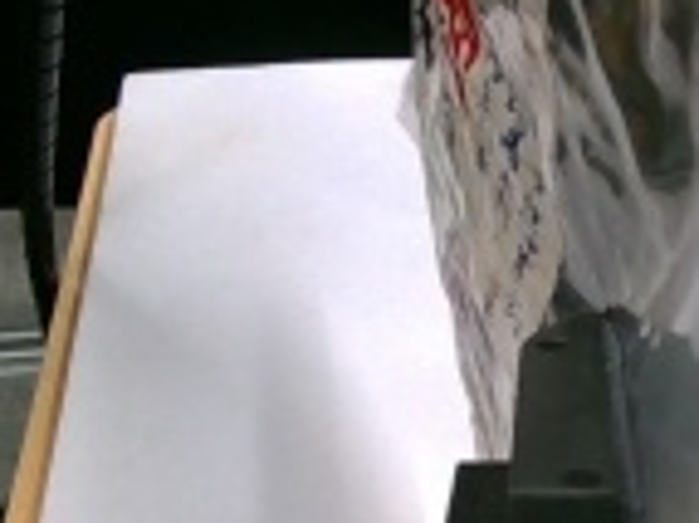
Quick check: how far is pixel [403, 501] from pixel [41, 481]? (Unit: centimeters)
11.2 centimeters

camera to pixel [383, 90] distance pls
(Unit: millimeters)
533 millimeters

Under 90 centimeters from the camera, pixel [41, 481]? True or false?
true

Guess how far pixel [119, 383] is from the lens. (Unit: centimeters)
37.2 centimeters

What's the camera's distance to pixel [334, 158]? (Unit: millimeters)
483 millimeters

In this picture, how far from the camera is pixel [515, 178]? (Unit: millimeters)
142 millimeters

